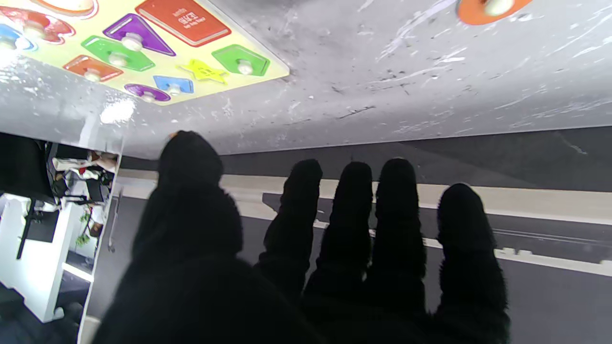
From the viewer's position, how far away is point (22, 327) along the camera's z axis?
244.1 centimetres

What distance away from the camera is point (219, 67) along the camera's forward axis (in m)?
0.248

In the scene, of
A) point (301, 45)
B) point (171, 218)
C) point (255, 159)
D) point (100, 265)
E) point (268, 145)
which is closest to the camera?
point (171, 218)

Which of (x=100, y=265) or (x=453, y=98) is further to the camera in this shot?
(x=100, y=265)

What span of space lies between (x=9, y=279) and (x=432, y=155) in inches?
167.30

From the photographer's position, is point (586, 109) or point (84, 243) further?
point (84, 243)

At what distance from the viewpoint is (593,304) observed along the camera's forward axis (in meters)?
0.298

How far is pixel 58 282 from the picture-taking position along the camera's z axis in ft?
8.676

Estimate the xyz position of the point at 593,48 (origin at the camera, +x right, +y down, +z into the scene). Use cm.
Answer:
(21.3, -8.9, 18.9)

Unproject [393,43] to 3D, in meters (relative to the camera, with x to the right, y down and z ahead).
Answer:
(0.067, -0.098, 0.204)

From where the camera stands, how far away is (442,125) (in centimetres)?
37.1

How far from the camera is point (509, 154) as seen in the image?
0.359 meters

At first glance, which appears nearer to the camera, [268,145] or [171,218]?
[171,218]

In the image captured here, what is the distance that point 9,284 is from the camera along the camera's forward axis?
2.699m

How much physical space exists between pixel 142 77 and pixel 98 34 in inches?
2.84

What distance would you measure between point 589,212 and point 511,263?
107mm

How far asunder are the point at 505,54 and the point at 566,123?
0.207 m

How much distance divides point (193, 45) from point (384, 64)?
0.165 m

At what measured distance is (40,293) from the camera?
2.603 meters

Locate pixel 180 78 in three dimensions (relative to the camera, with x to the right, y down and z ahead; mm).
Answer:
(-135, -96, 276)

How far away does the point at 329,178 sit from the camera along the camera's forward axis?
0.529m

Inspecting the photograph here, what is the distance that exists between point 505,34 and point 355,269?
0.655 ft

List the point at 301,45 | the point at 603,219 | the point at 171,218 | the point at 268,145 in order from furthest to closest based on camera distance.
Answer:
the point at 268,145 → the point at 603,219 → the point at 301,45 → the point at 171,218
